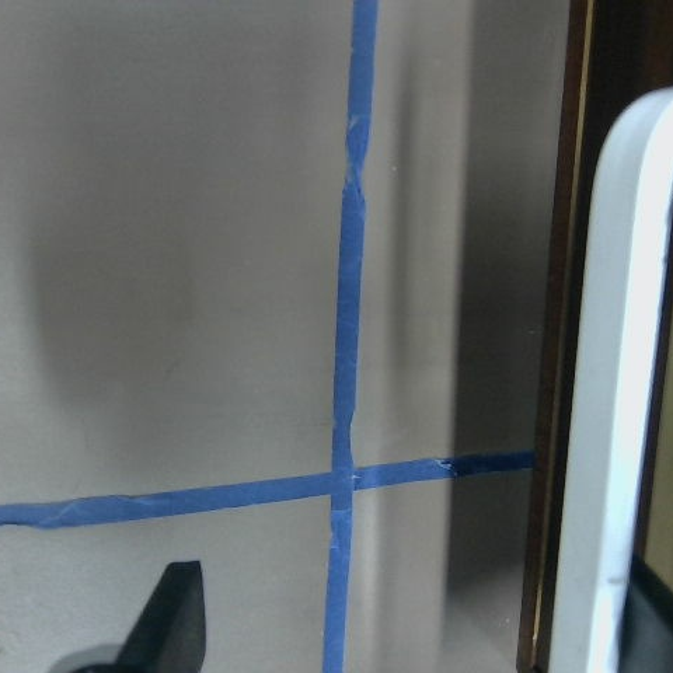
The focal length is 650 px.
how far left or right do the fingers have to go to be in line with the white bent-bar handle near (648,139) right 51 mm
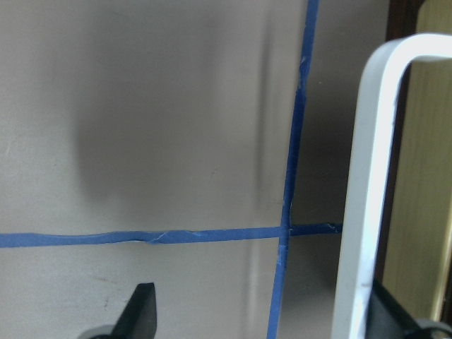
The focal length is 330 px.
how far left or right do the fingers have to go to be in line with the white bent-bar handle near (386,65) right 55 mm
